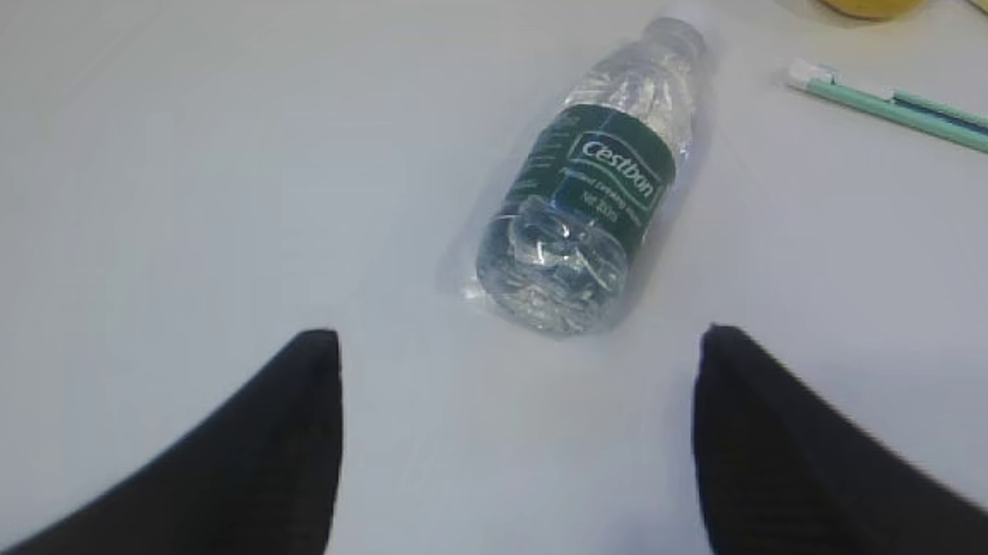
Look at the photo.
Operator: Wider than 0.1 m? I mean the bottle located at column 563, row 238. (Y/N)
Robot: N
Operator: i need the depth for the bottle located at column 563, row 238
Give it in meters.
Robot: 0.326
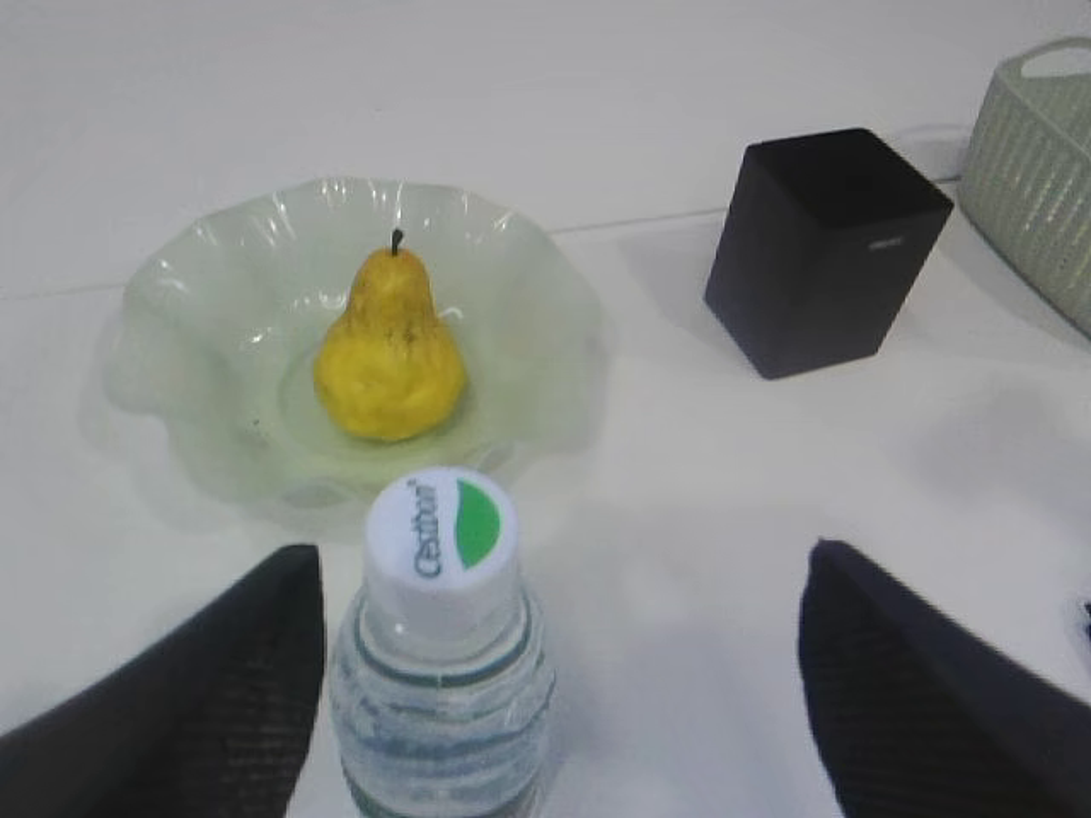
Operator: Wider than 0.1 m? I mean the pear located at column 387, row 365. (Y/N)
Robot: N
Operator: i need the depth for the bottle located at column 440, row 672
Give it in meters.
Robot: 0.185
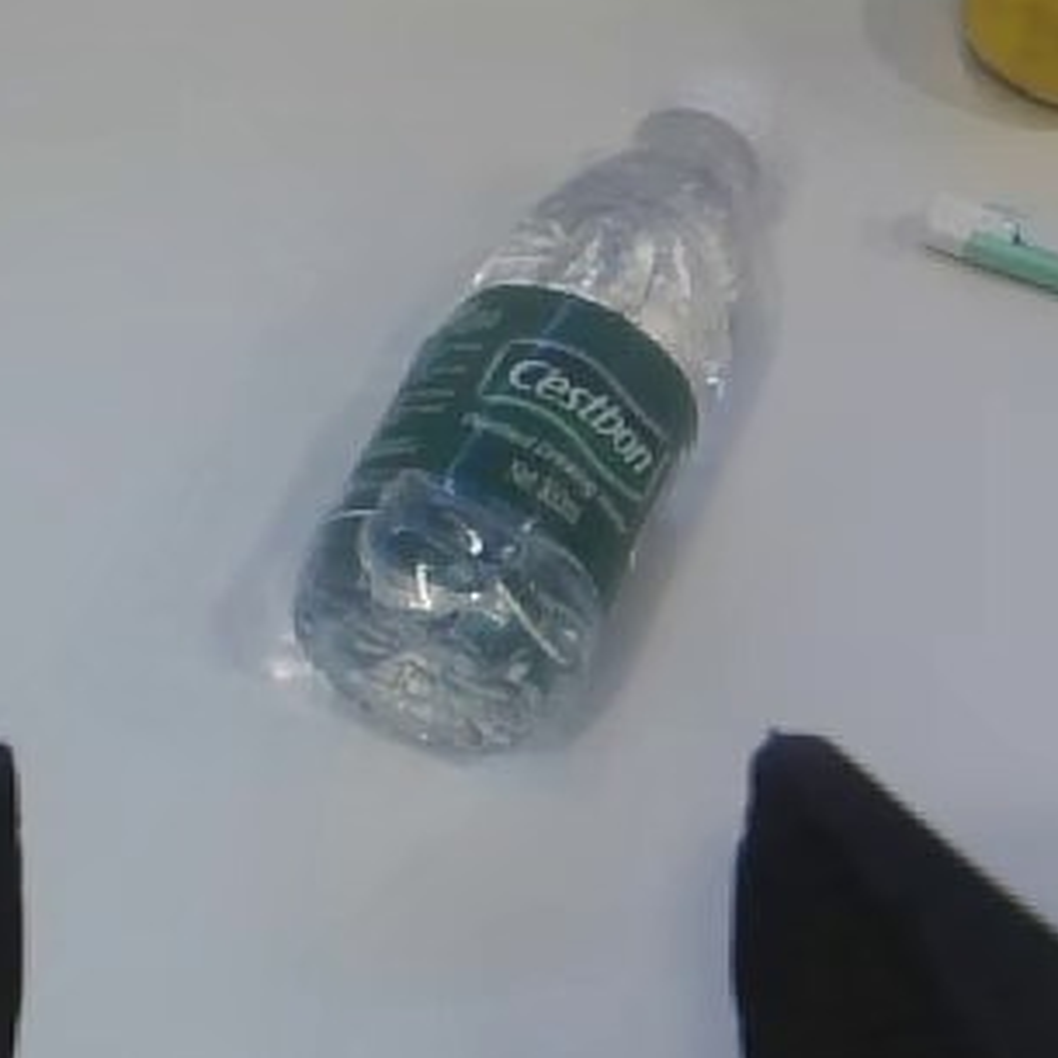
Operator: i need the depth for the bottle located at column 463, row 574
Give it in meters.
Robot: 0.325
